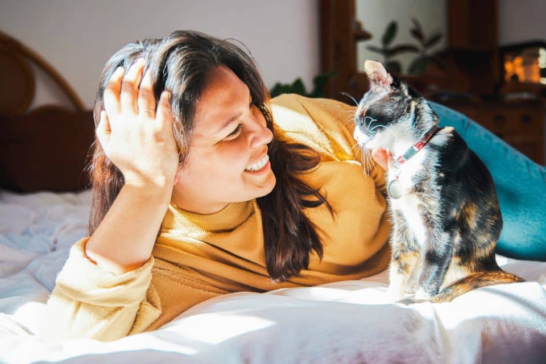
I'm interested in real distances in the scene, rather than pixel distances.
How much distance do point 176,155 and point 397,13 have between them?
2899 millimetres

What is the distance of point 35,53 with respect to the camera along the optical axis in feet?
7.38

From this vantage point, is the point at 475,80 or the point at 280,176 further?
the point at 475,80

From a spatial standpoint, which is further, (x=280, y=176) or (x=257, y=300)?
(x=280, y=176)

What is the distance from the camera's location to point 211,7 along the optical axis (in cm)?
260

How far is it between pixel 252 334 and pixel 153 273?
30 centimetres

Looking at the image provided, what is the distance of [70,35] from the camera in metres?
2.32

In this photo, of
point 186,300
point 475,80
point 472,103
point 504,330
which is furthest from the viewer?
point 475,80

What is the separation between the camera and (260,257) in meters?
0.81

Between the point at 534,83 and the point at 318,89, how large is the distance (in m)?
2.06

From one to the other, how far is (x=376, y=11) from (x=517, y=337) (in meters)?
2.88

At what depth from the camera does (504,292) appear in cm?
54

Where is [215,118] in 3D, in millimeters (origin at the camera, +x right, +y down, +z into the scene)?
(-80, -89, 652)

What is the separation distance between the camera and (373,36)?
3044 mm

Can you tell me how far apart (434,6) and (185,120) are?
3236 mm

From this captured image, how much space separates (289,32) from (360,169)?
2.17 metres

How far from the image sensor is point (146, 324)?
0.67 meters

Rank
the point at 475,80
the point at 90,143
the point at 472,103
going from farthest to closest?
the point at 475,80, the point at 472,103, the point at 90,143

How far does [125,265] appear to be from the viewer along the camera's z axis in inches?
24.3

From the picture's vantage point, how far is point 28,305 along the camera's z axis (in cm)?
81

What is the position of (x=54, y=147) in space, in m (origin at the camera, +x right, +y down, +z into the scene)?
(-0.91, -0.14, 1.97)

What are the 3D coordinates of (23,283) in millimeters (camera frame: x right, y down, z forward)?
(-509, 207, 962)

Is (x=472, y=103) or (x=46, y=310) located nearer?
(x=46, y=310)
